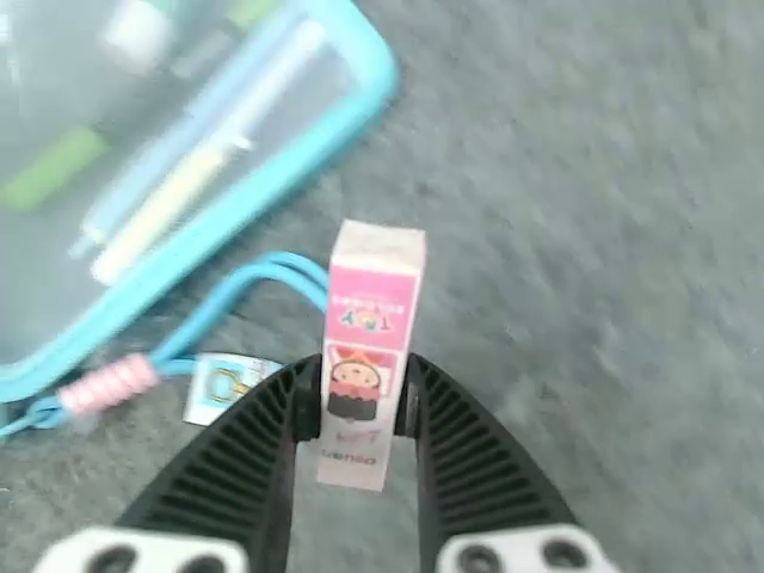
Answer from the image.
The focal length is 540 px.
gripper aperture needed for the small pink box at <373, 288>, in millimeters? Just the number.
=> 18
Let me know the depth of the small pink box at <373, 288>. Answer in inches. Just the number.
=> 4.0
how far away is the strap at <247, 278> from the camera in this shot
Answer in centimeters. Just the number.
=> 21.5
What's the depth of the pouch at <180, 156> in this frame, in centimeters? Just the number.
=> 22.3
